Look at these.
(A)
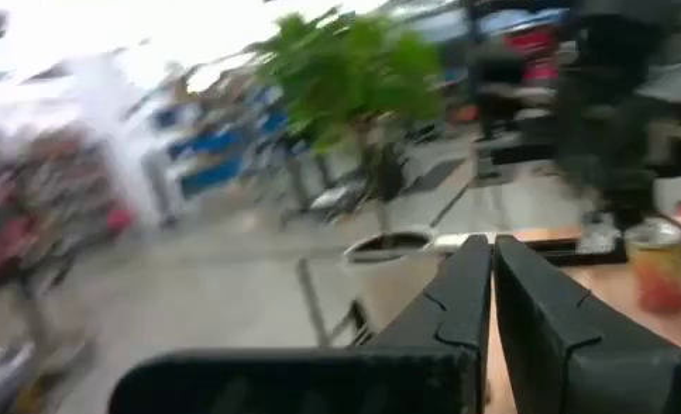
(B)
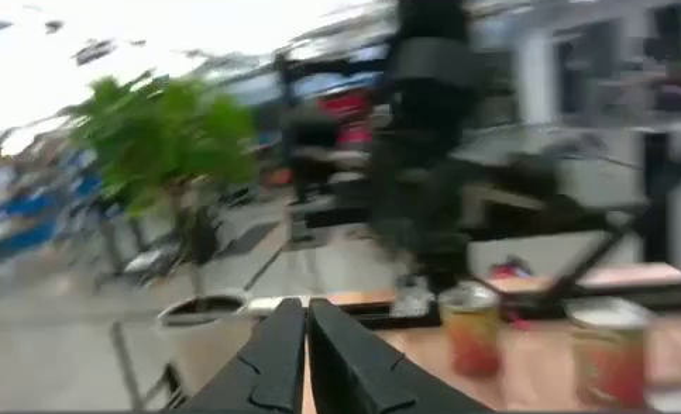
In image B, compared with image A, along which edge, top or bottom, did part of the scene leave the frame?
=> bottom
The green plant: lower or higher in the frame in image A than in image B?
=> higher
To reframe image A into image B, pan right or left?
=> right
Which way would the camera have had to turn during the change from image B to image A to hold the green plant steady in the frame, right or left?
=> right
